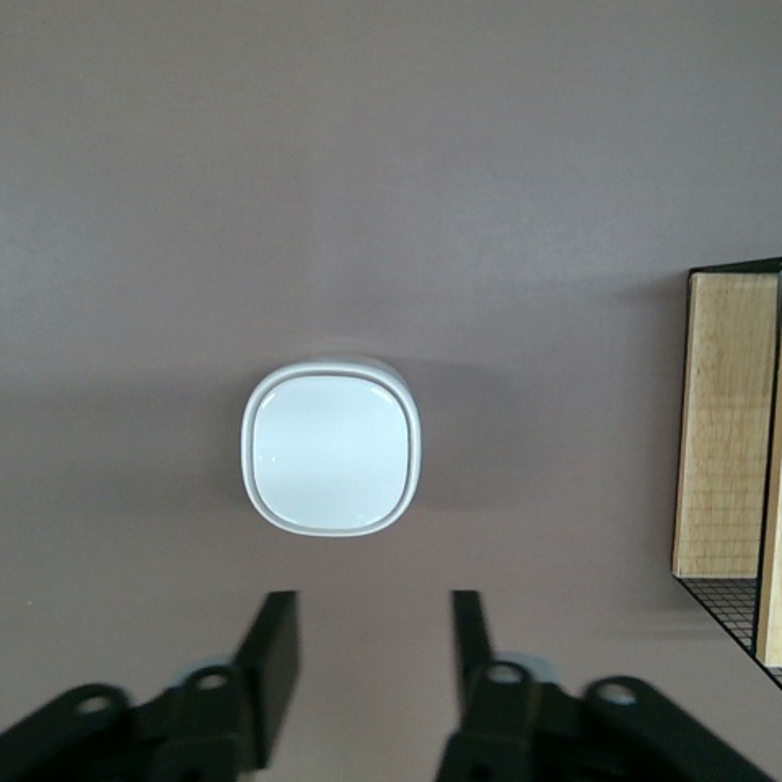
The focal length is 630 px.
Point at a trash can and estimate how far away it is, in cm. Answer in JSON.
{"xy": [331, 448], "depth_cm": 45.9}
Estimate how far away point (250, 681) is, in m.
0.112
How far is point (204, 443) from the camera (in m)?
0.600
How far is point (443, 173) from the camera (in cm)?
56.5
